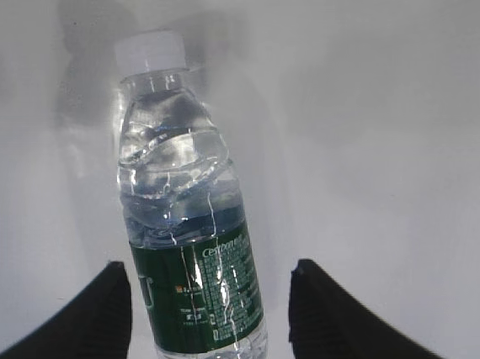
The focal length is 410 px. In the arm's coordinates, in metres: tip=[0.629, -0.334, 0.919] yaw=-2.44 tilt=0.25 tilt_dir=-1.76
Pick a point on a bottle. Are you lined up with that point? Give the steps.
Bottle: pixel (190, 261)
Where the gripper would land: (177, 204)
Gap right in the image ≈ 0.005 m
Gap up in the image ≈ -0.025 m
Image right, in the arm's axes = (cos(yaw), sin(yaw)) = (cos(-2.44), sin(-2.44)) = (-0.764, -0.645)
Image up, in the arm's axes = (-sin(yaw), cos(yaw)) = (0.645, -0.764)
Move = gap right × image right + gap up × image up = 0.005 × (-0.764, -0.645) + (-0.025) × (0.645, -0.764) = (-0.020, 0.016) m
Target = tip + move = (0.629, -0.334) + (-0.020, 0.016) = (0.609, -0.318) m
Distance to move = √((-0.020)² + 0.016²) = 0.026 m
Lined up (within 0.02 m)? 0.026 ≥ 0.02, so no
